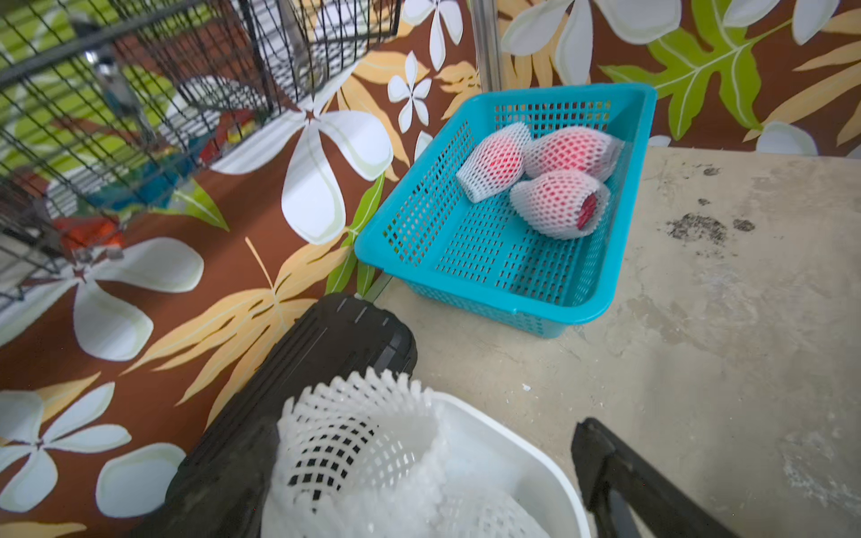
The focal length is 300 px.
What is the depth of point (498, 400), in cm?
30.3
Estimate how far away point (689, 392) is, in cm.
26.4
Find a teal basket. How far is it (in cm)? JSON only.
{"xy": [464, 251], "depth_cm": 43.5}
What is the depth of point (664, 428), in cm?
25.4
